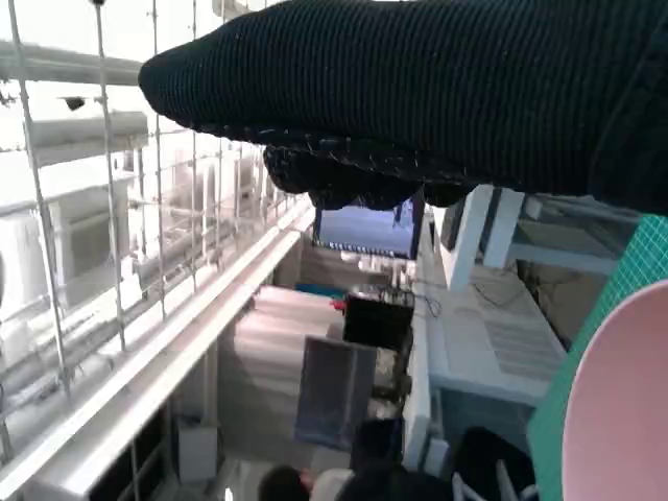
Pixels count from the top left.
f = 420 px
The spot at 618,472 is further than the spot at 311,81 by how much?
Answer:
14.3 cm.
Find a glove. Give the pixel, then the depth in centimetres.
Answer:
418,94, 6.3 cm
